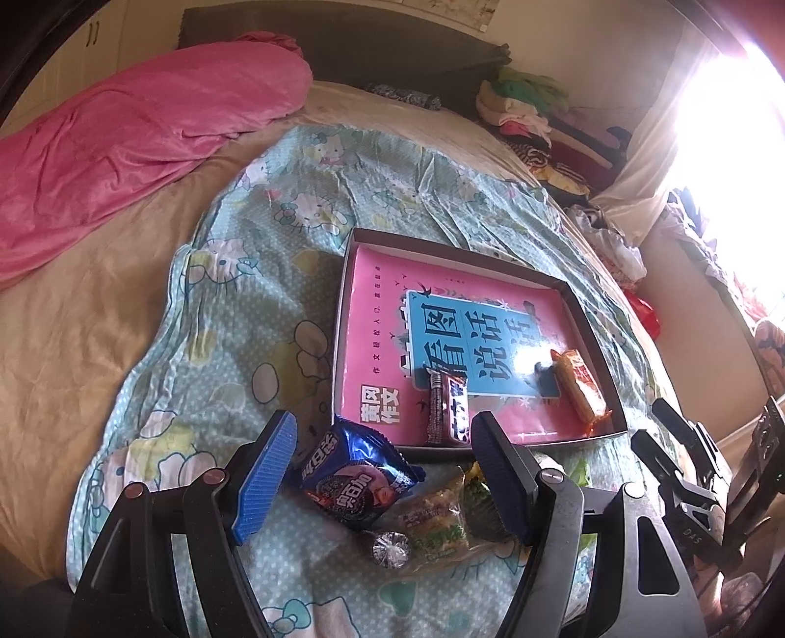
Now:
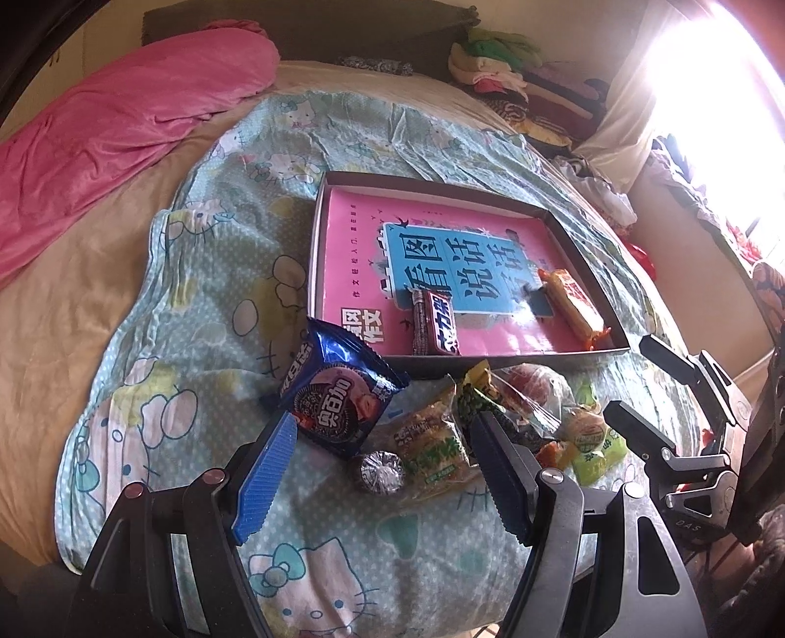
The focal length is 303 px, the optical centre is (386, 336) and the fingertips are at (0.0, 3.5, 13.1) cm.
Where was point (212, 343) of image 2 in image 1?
[231, 408]
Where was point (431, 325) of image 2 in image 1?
[447, 413]
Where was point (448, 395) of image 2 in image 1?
[456, 483]
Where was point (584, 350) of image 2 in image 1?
[585, 434]
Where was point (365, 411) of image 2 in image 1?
[381, 499]
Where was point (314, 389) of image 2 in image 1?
[337, 478]
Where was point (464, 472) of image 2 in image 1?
[462, 552]
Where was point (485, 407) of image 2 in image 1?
[489, 499]
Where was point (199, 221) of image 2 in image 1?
[222, 269]
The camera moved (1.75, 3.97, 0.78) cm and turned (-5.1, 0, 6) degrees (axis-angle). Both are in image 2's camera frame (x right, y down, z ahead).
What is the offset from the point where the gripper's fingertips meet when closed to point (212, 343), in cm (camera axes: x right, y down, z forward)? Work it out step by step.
Same point in image 1: (231, 408)
Lens distortion: too large to triangulate
Depth ≈ 18.6 cm
Right of the camera ≈ -12.1 cm
Down from the camera ≈ 0.5 cm
Offset = (right, down, depth) - fingertips = (-12.1, 0.5, 18.6) - (0.0, 3.5, 13.1) = (-12.1, -3.0, 5.5) cm
Between the fingers? no
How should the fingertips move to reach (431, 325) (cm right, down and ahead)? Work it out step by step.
Same point in image 1: (447, 413)
Lens distortion: small
With the camera's turn undone = (447, 413) rotated by (5.1, 0, -6) degrees = (452, 378)
Disparity in y = 378 - 325 = 53 px
Pixels from centre = 378 - 336 = 42 px
Depth = (focal length · move down - pixels from centre · move ahead) / disparity = (303 · 3.97 - 42 · 0.78) / 53 = (1202.91 - 32.76) / 53 = 1170.15 / 53 = 22.1 cm
Right of the camera = (x - centre x) · depth / focal length = (431 - 386) · 22.1 / 303 = 3.3 cm
Down from the camera = (y - centre y) · depth / focal length = (325 - 336) · 22.1 / 303 = -0.8 cm
Offset = (right, down, depth) - fingertips = (3.3, -0.8, 22.1) - (0.0, 3.5, 13.1) = (3.3, -4.3, 9.0) cm
Between the fingers? no
